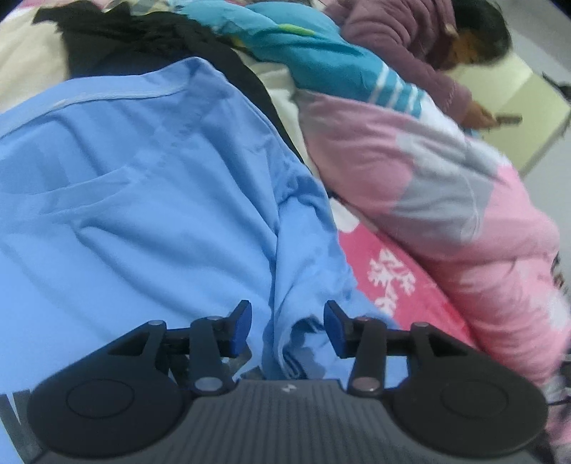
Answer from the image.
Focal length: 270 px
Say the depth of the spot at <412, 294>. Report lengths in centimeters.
About 32.4 cm.
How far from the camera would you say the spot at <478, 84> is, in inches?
Roughly 43.9 in from the viewpoint.
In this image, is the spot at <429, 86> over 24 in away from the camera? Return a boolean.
false
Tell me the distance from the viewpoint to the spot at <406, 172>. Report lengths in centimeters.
The depth is 31.5 cm.
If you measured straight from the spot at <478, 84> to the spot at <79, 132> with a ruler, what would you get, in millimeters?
The distance is about 1860 mm.
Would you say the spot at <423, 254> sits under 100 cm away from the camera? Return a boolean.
true
